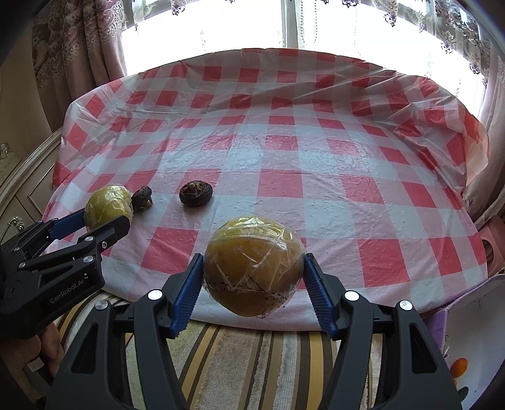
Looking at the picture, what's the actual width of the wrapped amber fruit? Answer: 55mm
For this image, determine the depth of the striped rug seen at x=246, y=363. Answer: 107mm
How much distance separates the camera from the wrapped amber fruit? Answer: 93mm
